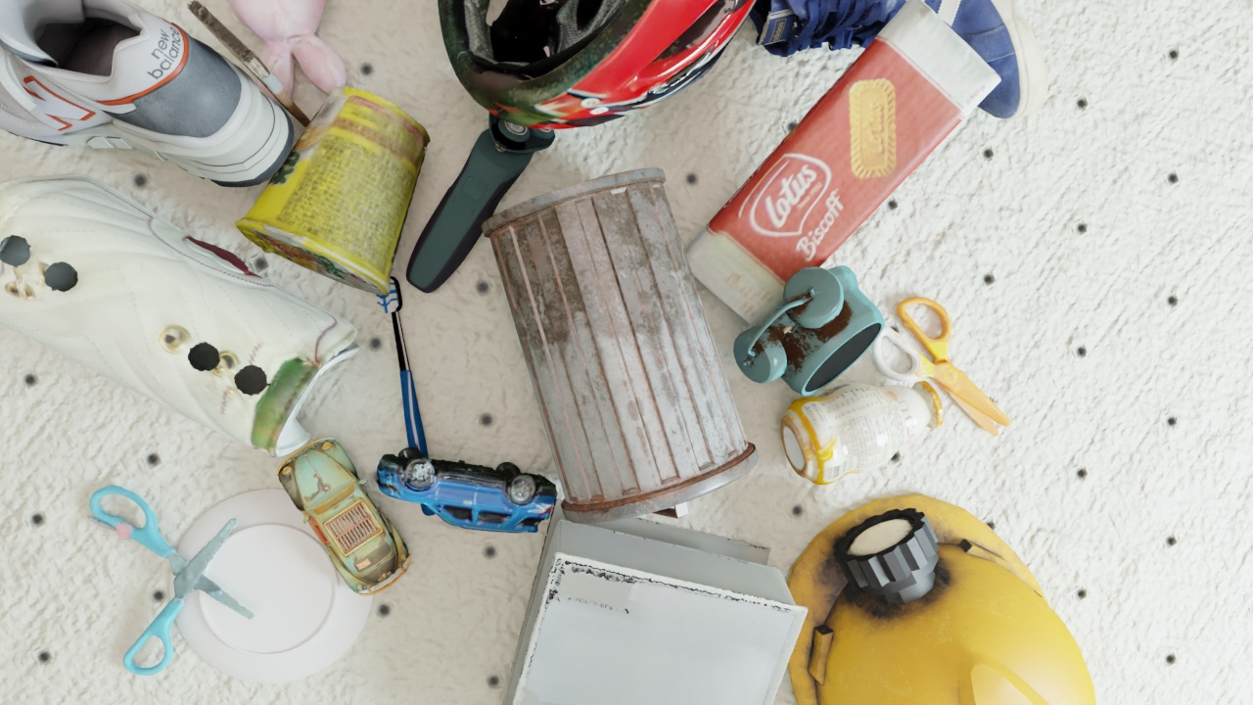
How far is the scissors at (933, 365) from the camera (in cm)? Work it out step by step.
Edges: (872, 346), (1010, 423)
Physical size across the view ≈ 11.6 cm
Size in pixels = √((1010 - 872)² + (423 - 346)²) = 158 px
Focal length ≈ 900 px
Depth = focal length · physical size / size in pixels = 900 · 11.6 / 158 = 66.1 cm
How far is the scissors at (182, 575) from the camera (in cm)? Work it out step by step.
Edges: (113, 485), (155, 674)
Physical size across the view ≈ 12.8 cm
Size in pixels = √((155 - 113)² + (674 - 485)²) = 194 px
Depth = focal length · physical size / size in pixels = 900 · 12.8 / 194 = 59.4 cm
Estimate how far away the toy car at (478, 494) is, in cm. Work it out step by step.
Edges: (376, 477), (555, 504)
Physical size across the view ≈ 12.0 cm
Size in pixels = √((555 - 376)² + (504 - 477)²) = 181 px
Depth = focal length · physical size / size in pixels = 900 · 12.0 / 181 = 59.7 cm
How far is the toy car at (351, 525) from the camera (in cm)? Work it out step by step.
Edges: (299, 449), (390, 586)
Physical size across the view ≈ 10.9 cm
Size in pixels = √((390 - 299)² + (586 - 449)²) = 164 px
Depth = focal length · physical size / size in pixels = 900 · 10.9 / 164 = 59.8 cm
